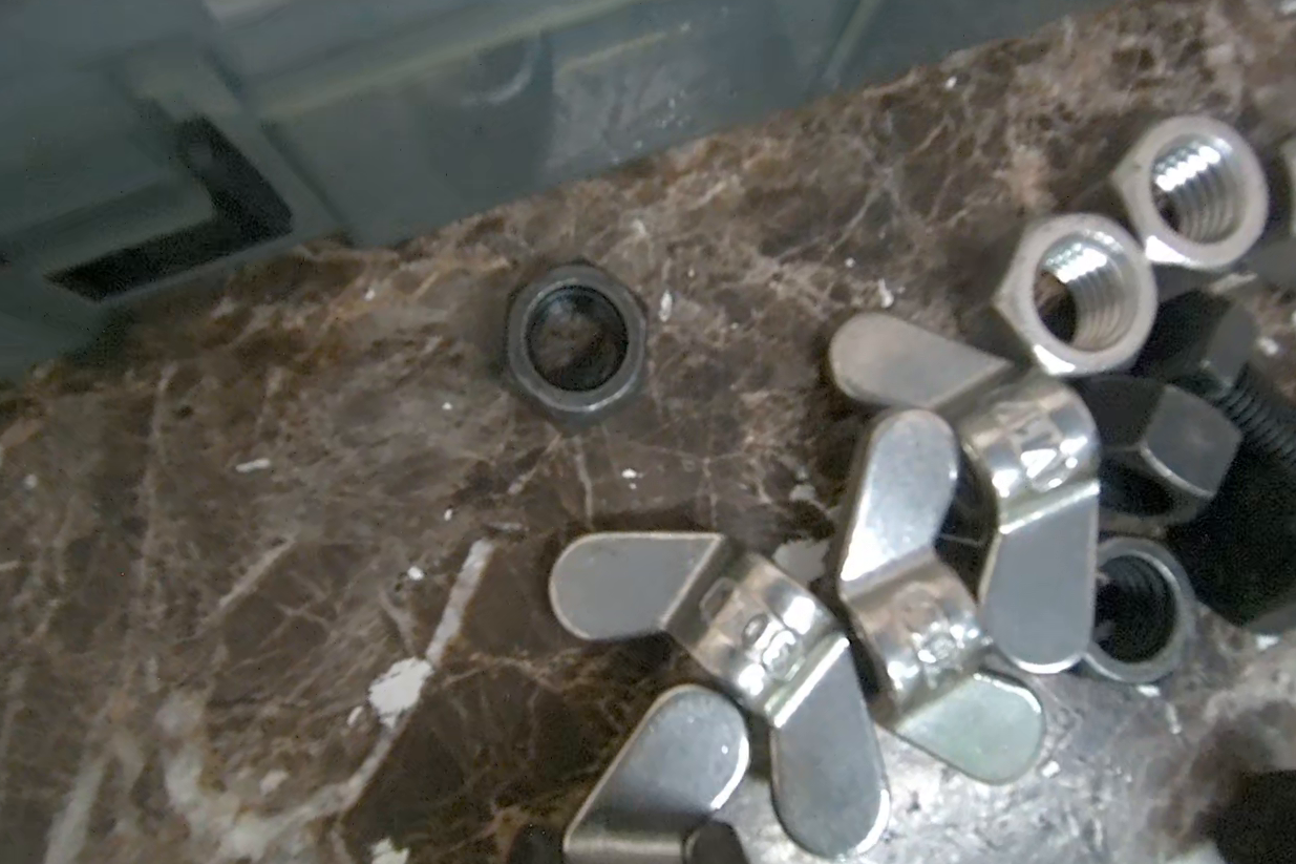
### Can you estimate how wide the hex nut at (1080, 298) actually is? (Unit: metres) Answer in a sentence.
The hex nut at (1080, 298) is roughly 0.023 metres across.

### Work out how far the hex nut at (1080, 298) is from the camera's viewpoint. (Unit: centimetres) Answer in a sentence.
From the lens, the hex nut at (1080, 298) is about 11.6 centimetres away.

